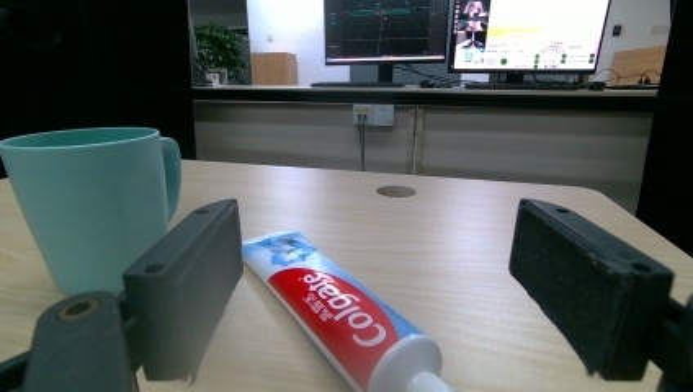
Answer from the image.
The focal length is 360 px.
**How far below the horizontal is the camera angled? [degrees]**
approx. 18°

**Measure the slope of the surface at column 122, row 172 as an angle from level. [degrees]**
approx. 82°

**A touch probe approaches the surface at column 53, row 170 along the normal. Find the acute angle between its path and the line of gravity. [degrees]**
approx. 87°

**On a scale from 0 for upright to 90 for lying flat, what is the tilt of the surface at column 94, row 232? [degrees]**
approx. 7°

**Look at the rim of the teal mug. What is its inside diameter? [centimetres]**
approx. 8.3 cm

